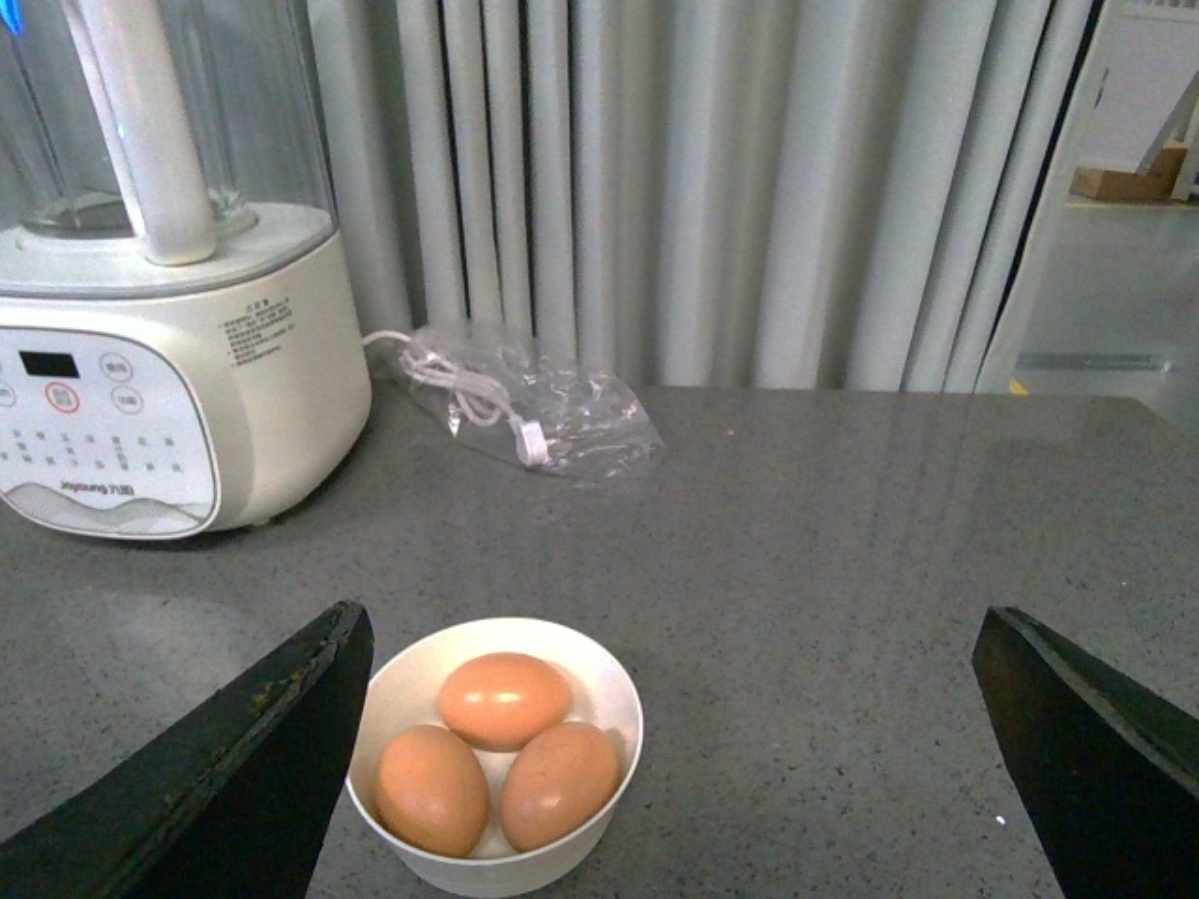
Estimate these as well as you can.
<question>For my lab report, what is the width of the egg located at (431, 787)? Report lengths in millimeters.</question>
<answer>43</answer>
